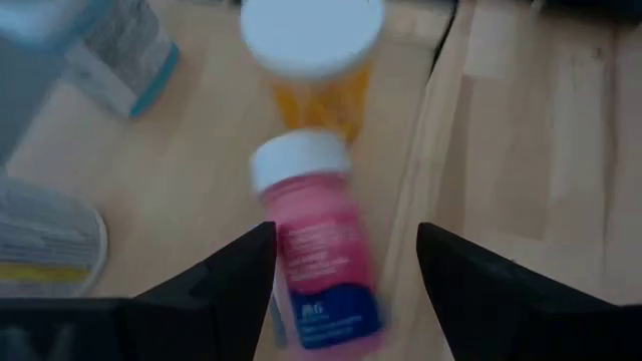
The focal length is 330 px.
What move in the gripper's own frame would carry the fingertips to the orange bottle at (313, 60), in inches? 0.5 left, 2.2 up, 0.1 forward
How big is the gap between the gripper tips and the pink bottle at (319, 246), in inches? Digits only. 0.5
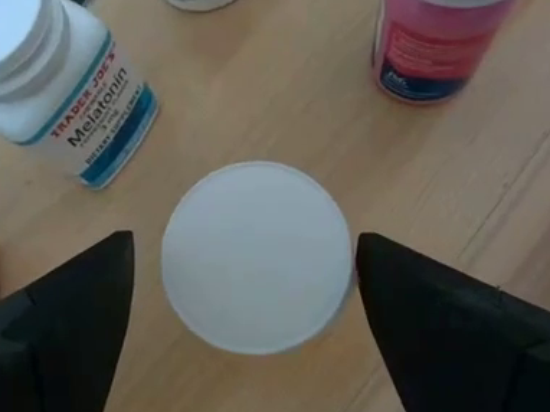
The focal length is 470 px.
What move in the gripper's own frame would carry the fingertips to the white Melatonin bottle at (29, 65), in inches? 2.4 left, 1.6 up, 1.3 forward
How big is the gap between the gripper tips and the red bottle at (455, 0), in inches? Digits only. 3.3
